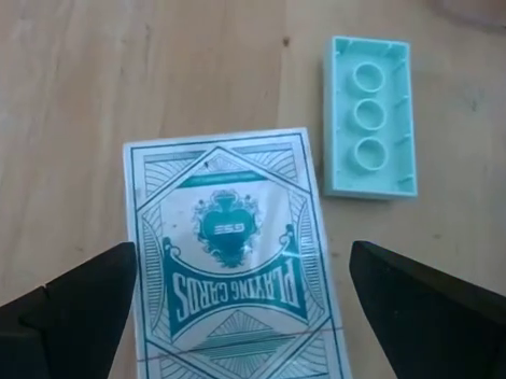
From the wrist cam's point of view, where is the card box @ column 233, row 262 relative to the gripper's aim, horizontally and vertically? (in meters) Positive means right and down.
Answer:
-0.003, 0.003
